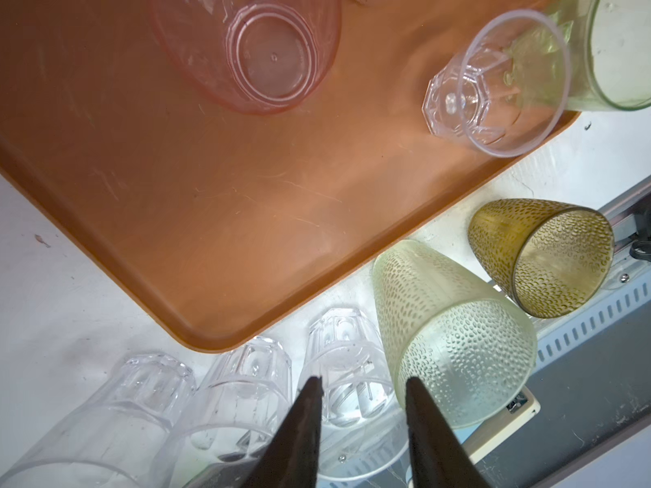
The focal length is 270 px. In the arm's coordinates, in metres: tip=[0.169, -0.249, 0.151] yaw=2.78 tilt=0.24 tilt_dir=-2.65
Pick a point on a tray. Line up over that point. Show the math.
Tray: pixel (227, 210)
Spot straight below the gripper: (332, 255)
Error right in the image ~ -0.077 m
Error up in the image ~ 0.037 m
Image right, in the arm's axes = (cos(yaw), sin(yaw)) = (cos(2.78), sin(2.78)) = (-0.935, 0.354)
Image up, in the arm's axes = (-sin(yaw), cos(yaw)) = (-0.354, -0.935)
Move = error right * image right + error up * image up = -0.077 * (-0.935, 0.354) + 0.037 * (-0.354, -0.935) = (0.059, -0.062) m
Target = tip + move = (0.169, -0.249) + (0.059, -0.062) = (0.228, -0.311) m
Distance to move = sqrt(0.059**2 + (-0.062)**2) = 0.086 m
Lined up to begin with (within 0.02 m)? 0.086 >= 0.02, so no
